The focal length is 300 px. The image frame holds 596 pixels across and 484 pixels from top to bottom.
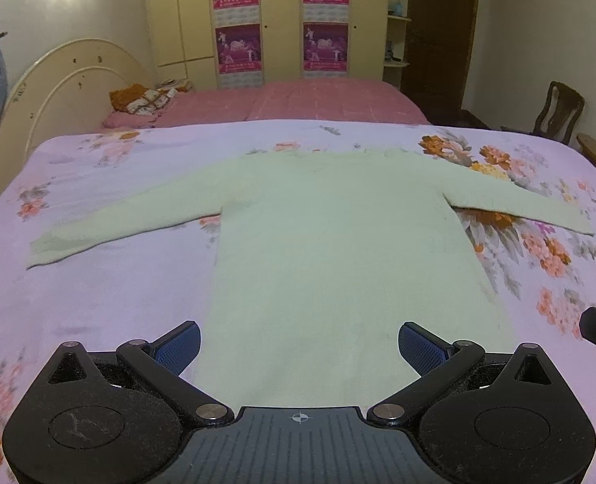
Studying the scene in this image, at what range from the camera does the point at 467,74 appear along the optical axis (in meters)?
2.702

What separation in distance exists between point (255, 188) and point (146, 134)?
41.8cm

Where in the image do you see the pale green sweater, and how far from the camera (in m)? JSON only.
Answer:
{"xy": [333, 247], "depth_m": 0.402}

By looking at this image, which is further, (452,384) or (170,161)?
(170,161)

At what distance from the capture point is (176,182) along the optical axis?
0.530m

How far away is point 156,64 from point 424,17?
2687 millimetres

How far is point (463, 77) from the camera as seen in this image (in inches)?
107.80

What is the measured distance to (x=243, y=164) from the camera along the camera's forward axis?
1.828 feet

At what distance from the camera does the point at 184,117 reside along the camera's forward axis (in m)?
1.656

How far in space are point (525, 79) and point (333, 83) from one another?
1.902 metres

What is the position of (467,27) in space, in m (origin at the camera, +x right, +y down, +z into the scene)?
(1.825, -2.370, 2.311)

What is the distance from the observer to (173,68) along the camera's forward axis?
228.4 centimetres

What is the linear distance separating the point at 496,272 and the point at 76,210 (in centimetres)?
73.2

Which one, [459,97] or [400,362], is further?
[459,97]

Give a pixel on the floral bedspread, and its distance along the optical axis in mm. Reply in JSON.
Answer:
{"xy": [98, 304], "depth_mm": 336}

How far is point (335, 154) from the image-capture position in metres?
0.582

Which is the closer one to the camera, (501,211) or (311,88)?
(501,211)

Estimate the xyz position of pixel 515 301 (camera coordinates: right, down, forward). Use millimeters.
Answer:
(290, 77, 324)

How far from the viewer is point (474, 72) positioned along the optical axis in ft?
8.721
